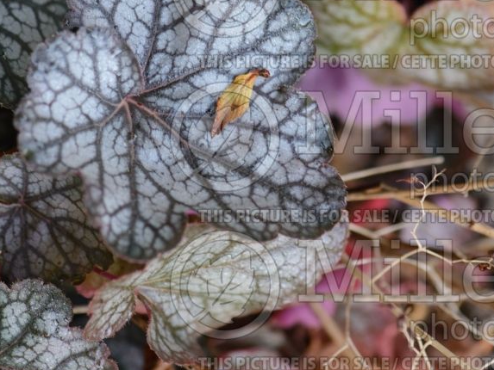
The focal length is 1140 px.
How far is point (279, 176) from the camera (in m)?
0.267
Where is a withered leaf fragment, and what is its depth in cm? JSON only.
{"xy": [235, 99], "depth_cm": 26.8}
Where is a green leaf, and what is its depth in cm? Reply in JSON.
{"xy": [171, 100], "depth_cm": 27.0}
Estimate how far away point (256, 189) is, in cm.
26.5
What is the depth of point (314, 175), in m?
0.267
